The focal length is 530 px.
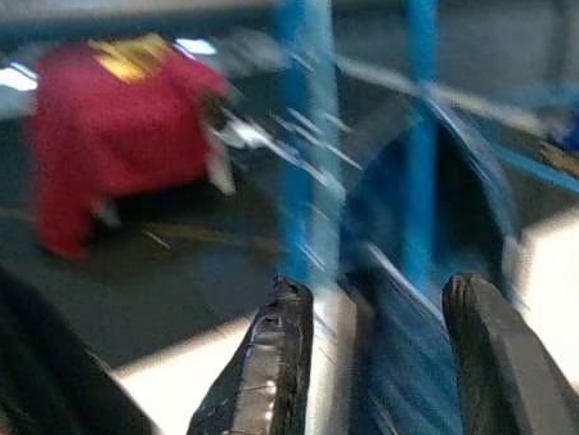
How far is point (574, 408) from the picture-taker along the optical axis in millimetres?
66

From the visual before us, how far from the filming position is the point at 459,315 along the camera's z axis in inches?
3.64

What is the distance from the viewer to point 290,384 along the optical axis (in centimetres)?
7.3

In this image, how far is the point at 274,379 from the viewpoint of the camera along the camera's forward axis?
0.238ft

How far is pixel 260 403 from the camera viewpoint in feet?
0.23

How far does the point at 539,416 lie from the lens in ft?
0.21

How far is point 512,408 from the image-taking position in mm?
66

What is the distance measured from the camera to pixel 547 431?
6.2 cm
